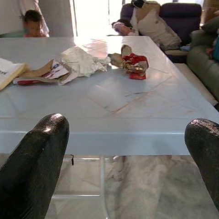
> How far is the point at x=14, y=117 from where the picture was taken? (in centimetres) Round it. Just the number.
31
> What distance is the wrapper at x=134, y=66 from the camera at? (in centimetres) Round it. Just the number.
40
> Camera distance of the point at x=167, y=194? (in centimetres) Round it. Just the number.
95
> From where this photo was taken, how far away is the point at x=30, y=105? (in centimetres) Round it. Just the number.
34
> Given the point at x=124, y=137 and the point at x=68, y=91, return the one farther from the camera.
point at x=68, y=91
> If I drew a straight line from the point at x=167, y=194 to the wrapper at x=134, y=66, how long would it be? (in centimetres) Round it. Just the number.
80
